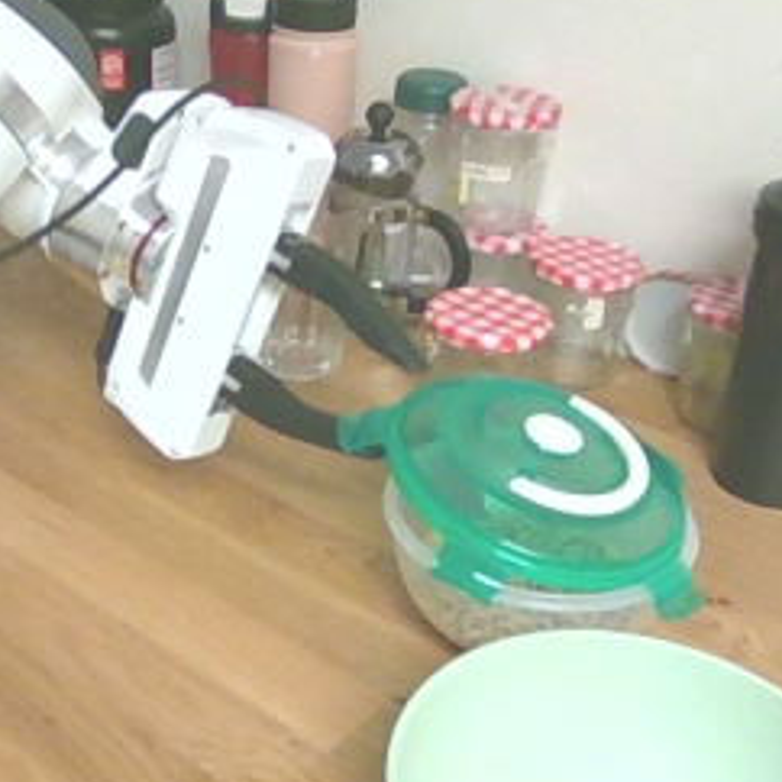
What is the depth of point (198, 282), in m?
0.688
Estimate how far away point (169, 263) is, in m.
0.702
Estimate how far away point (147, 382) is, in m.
0.730
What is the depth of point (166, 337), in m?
0.711
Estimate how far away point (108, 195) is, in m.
0.688
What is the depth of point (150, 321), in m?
0.719
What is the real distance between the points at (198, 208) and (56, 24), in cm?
12.1
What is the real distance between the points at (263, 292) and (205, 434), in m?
0.090
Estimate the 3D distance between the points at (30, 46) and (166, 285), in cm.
14.6
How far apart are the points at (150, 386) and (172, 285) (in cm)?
6.1
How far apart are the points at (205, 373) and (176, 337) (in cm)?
2.7
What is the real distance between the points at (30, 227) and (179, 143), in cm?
11.8
